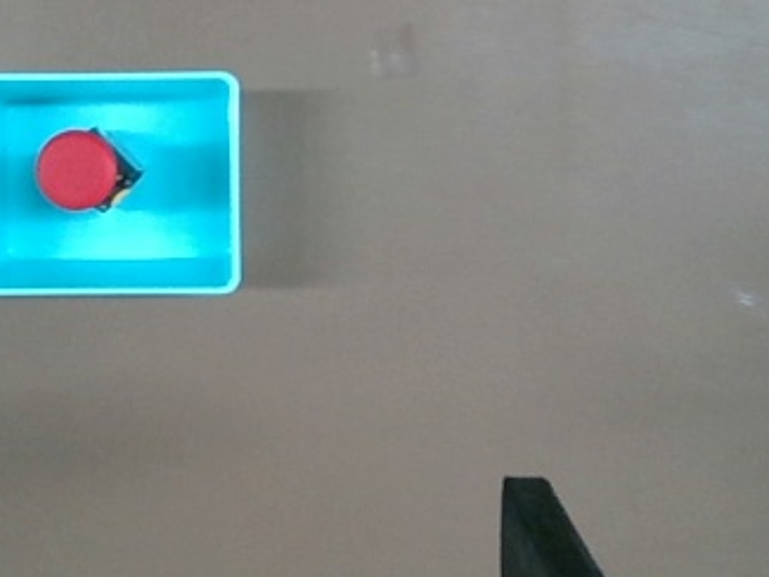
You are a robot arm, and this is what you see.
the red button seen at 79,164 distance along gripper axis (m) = 0.28
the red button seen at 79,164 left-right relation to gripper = left
